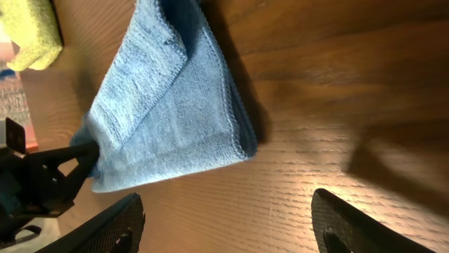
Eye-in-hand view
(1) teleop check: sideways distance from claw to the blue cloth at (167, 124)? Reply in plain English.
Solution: The off-center distance of the blue cloth at (167, 124) from the gripper centerline is 5 centimeters left.
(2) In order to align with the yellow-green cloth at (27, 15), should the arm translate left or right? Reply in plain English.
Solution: Relative to my fingers, the yellow-green cloth at (27, 15) is on my left.
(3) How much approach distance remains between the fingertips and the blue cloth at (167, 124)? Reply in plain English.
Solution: The forward distance from the fingertips along the approach axis to the blue cloth at (167, 124) is 10 centimeters.
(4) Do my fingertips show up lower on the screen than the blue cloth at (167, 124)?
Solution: Yes.
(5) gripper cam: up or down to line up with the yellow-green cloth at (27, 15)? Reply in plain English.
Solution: In image space, the end effector points at the yellow-green cloth at (27, 15) after moving up.
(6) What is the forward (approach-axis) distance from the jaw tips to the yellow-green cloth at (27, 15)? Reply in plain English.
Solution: Projected onto the approach axis, the distance from the fingertips to the yellow-green cloth at (27, 15) comes to 31 centimeters.
